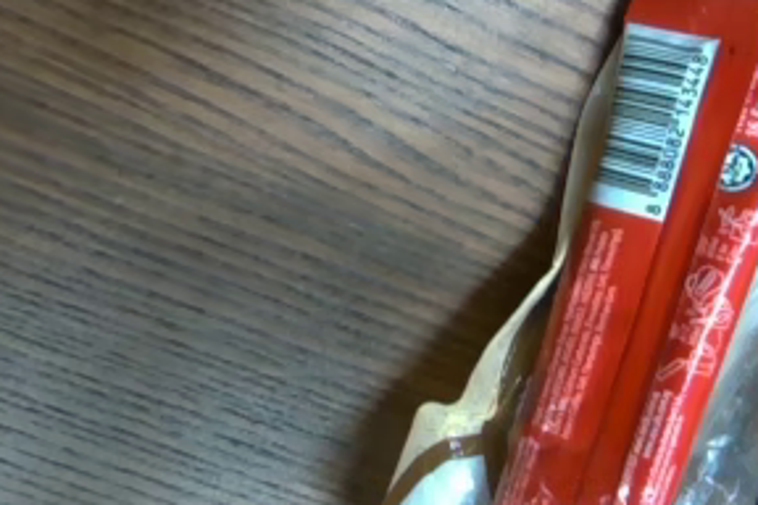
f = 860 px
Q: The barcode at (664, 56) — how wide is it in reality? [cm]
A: 1.3
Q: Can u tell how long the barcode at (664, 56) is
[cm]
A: 3.2
